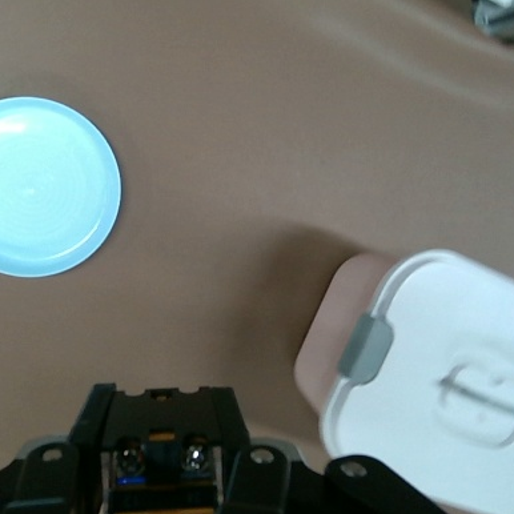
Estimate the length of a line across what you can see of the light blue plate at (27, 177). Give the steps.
True size: about 18.5 cm
Edges: (27, 97), (27, 276)
Apparent size = 276 - 97 = 179 px
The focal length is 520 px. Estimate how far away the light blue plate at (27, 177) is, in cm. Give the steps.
Distance from the camera = focal length * true size / apparent size = 520 * 18.5 / 179 = 53.7 cm
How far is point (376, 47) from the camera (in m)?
0.610
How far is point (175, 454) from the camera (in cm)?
12.3
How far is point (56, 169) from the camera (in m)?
0.547
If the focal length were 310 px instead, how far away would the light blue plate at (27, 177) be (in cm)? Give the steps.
Distance from the camera = focal length * true size / apparent size = 310 * 18.5 / 179 = 32.0 cm
